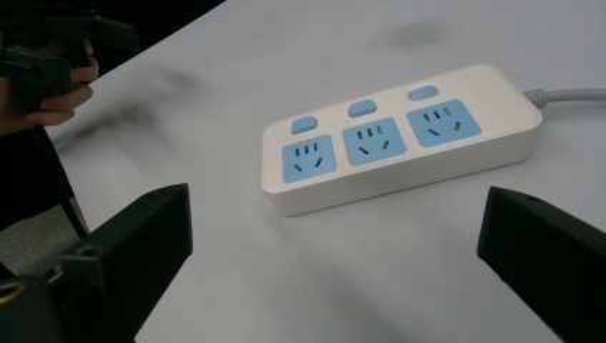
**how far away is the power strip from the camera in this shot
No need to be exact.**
Depth: 7 in.

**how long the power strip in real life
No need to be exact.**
Probably 7 in.

